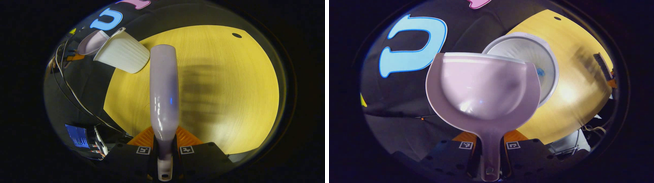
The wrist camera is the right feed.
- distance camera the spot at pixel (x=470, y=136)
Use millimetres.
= 97
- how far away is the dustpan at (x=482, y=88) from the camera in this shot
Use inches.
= 5.7
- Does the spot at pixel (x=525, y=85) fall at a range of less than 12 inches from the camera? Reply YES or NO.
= YES
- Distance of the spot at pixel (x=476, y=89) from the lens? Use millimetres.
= 144
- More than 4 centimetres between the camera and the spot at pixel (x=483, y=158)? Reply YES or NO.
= YES
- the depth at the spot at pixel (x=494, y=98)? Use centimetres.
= 14.7
